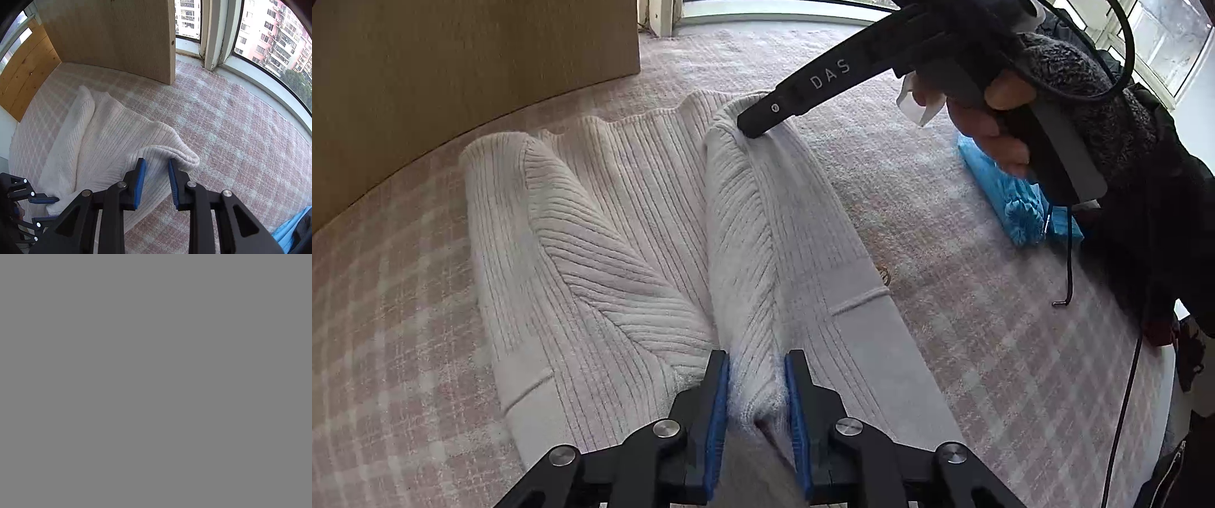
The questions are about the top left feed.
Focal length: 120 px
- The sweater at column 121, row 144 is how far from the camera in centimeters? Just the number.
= 15.7
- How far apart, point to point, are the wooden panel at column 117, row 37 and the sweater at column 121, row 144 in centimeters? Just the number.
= 16.3
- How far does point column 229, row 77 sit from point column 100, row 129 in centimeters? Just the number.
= 23.6
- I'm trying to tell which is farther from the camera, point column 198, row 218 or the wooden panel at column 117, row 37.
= wooden panel at column 117, row 37
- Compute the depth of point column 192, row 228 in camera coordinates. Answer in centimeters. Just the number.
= 4.4
